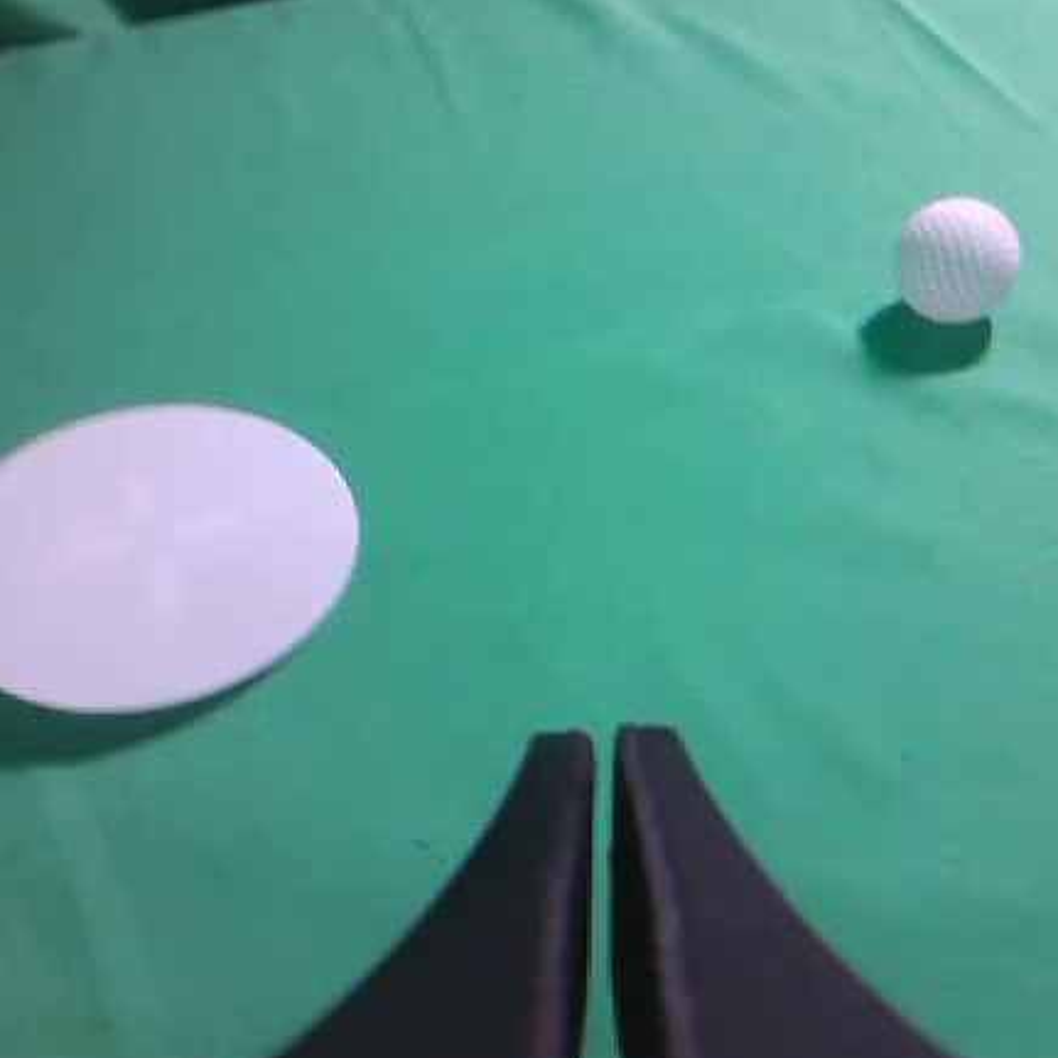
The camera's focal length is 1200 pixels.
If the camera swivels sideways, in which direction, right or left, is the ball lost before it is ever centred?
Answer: left
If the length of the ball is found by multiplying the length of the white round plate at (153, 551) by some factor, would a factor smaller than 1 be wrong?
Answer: no
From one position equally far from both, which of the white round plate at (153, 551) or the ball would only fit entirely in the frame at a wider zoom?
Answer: the white round plate
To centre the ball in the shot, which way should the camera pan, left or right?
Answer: right
